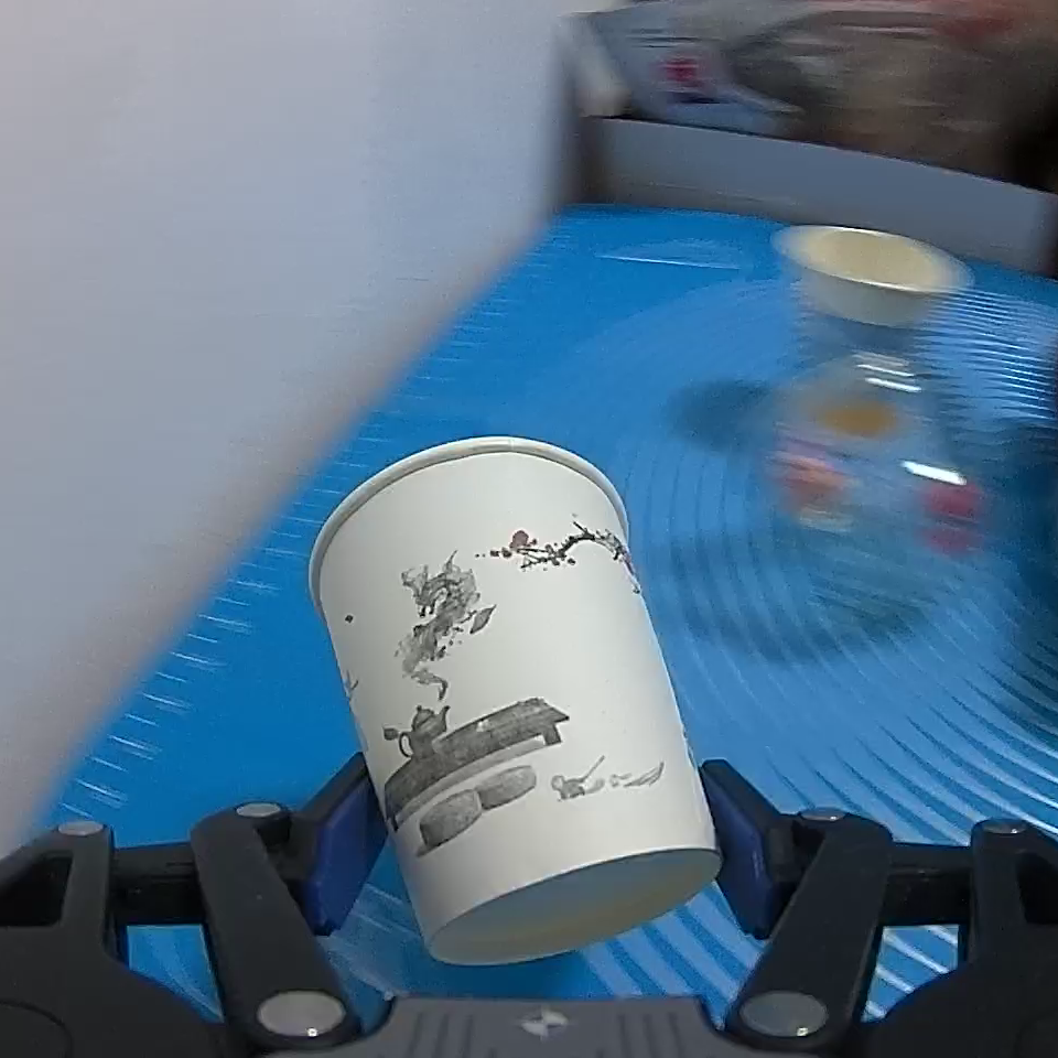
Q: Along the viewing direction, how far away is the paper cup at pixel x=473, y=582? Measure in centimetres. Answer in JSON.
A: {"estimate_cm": 12.6}
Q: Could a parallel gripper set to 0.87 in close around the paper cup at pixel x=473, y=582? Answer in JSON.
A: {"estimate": false}
